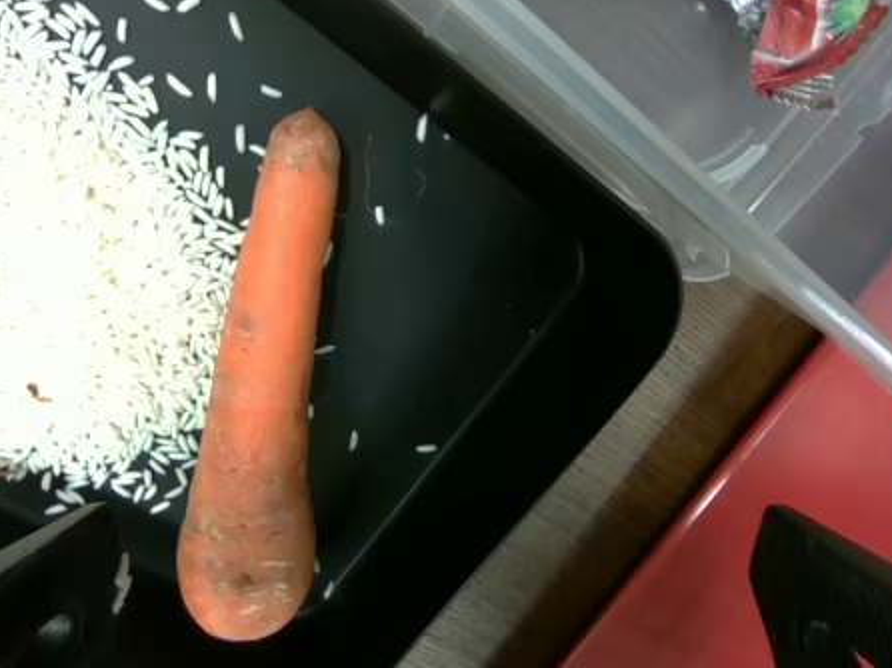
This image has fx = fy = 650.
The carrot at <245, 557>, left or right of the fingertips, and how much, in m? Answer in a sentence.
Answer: The left/right gap between the gripper fingers and the carrot at <245, 557> measures 0.05 m to the left.
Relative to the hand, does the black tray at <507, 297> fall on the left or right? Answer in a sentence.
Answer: To center on the black tray at <507, 297>, the arm must translate right.
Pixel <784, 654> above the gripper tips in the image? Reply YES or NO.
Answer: NO.
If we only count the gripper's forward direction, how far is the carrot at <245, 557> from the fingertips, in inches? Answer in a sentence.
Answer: The gripper's remaining advance to be level with the carrot at <245, 557> is 2 in.
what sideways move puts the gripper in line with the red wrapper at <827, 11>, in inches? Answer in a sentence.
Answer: To be in line with the red wrapper at <827, 11>, the fingertips should slide 4 in to the right.
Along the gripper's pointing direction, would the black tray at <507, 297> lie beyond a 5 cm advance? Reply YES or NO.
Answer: YES
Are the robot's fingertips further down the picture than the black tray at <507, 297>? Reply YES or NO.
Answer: YES.
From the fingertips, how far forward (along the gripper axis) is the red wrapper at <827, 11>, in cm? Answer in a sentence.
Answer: Looking down the gripper's axis, the fingertips are behind the red wrapper at <827, 11> by 10 cm.
